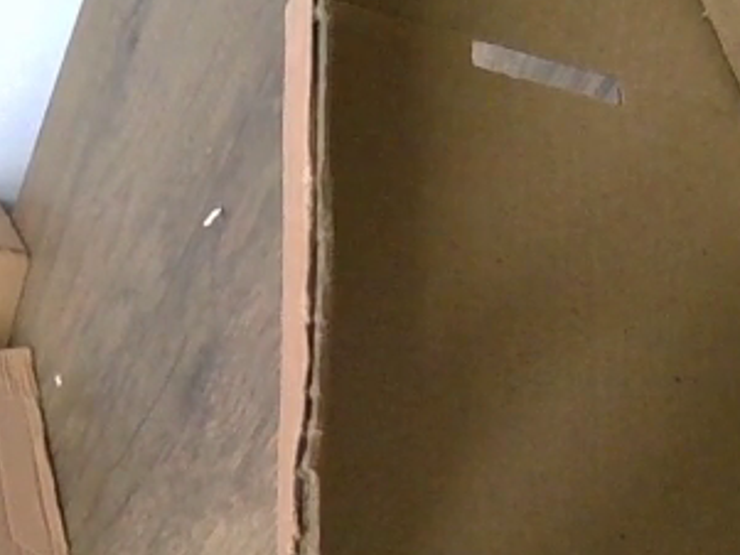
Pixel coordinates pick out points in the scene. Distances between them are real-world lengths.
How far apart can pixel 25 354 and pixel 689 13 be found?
46.1 centimetres

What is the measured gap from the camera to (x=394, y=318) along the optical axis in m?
0.131

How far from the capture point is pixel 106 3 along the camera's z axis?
515 mm

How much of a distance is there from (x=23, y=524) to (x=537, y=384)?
0.392 metres

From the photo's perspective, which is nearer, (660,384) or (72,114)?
(660,384)

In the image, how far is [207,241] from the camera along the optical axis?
37.8 centimetres

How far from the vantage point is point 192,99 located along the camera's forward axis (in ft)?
1.338

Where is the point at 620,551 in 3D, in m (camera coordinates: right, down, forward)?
(0.036, 0.040, 0.139)

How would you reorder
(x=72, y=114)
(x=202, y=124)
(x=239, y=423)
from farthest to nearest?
(x=72, y=114), (x=202, y=124), (x=239, y=423)

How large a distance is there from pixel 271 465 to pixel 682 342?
7.32 inches

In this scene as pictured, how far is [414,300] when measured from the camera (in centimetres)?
13.3

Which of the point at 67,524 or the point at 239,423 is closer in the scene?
the point at 239,423

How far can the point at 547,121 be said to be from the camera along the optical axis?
0.151 meters

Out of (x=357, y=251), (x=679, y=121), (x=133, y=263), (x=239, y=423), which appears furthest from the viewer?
(x=133, y=263)

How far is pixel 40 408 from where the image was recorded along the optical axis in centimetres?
51.9

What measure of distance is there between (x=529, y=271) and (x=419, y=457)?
0.033 m

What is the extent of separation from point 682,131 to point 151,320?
291mm

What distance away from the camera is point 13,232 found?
1.943 ft

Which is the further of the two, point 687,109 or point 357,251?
point 687,109

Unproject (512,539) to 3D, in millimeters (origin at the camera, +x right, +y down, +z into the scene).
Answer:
(20, 36, 131)

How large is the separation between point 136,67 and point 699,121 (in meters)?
0.352

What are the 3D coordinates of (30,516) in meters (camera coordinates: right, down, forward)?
(-0.171, 0.120, 0.464)

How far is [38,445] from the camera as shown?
499 mm
